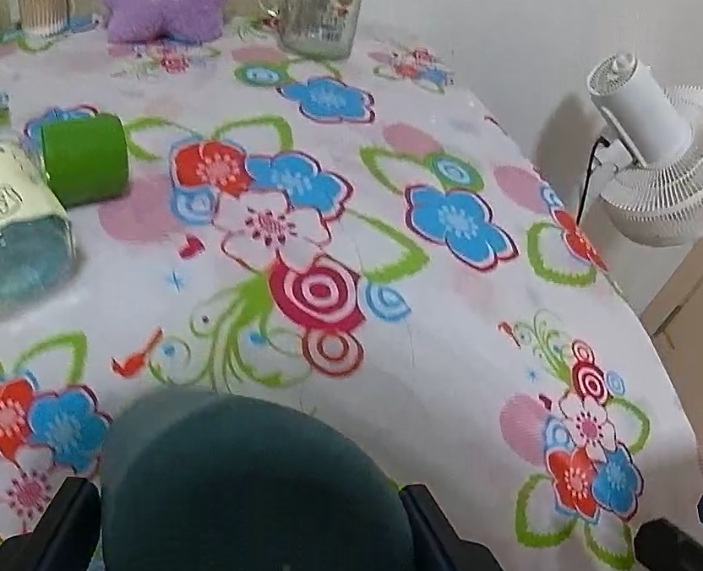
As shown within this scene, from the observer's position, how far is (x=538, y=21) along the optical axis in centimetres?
67.9

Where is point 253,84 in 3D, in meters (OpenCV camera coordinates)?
(-0.079, -0.182, 0.435)

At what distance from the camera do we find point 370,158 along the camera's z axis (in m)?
0.382

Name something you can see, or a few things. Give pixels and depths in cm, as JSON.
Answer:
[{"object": "green cup", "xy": [86, 157], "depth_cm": 25.6}, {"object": "dark teal cup", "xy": [253, 531], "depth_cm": 7.9}, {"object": "cream patterned cup", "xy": [0, 227], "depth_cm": 18.1}]

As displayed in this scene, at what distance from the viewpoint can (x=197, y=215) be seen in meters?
0.295

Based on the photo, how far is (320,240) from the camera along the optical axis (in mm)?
303

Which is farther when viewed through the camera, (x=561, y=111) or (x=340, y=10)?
(x=561, y=111)

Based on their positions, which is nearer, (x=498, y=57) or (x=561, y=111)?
(x=498, y=57)

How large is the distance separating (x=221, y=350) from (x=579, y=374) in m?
0.202

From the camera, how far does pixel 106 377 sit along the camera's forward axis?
20.9cm

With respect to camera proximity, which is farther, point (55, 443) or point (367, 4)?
point (367, 4)

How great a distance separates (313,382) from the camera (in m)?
0.234

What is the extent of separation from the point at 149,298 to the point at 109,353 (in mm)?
38

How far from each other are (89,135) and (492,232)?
10.42 inches

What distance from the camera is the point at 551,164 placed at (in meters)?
0.896

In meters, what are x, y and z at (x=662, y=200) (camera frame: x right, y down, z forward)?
(0.445, -0.130, 0.634)

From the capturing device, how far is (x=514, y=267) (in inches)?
13.12

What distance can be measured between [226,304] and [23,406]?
0.362 ft
